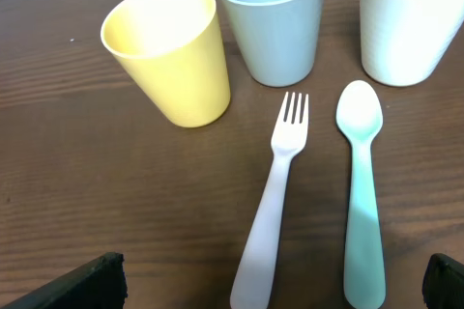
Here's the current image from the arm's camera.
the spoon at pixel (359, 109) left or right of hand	right
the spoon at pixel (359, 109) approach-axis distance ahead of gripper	16.0 cm
